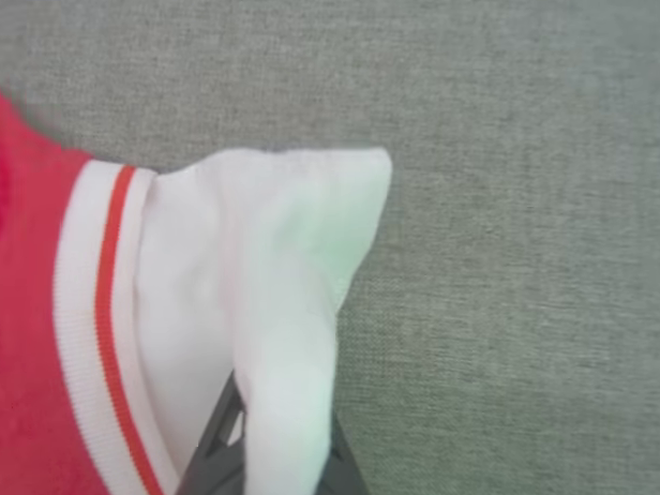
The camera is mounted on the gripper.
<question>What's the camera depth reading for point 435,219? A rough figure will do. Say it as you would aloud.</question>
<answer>Fifteen centimetres.</answer>
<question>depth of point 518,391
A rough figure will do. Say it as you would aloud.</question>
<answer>Fourteen centimetres.</answer>
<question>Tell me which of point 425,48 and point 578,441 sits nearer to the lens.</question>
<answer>Point 578,441.</answer>
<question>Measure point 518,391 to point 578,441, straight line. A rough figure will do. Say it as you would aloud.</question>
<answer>Two centimetres.</answer>
